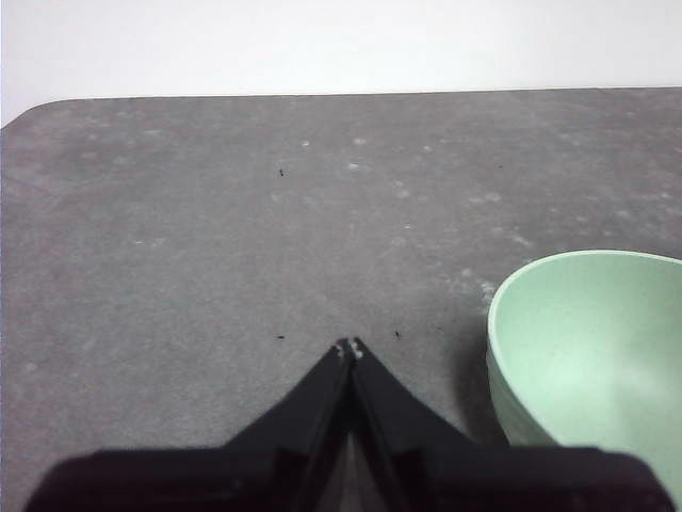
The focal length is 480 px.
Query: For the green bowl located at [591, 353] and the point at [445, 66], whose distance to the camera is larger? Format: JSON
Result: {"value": "point at [445, 66]"}
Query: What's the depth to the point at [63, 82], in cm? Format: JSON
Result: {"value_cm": 68.4}
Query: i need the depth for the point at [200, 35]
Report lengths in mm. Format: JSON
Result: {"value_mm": 673}
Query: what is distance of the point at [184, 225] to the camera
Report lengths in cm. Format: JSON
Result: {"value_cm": 41.6}
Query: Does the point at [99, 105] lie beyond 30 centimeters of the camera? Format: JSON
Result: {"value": true}
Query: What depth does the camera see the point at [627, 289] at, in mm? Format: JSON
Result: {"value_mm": 259}
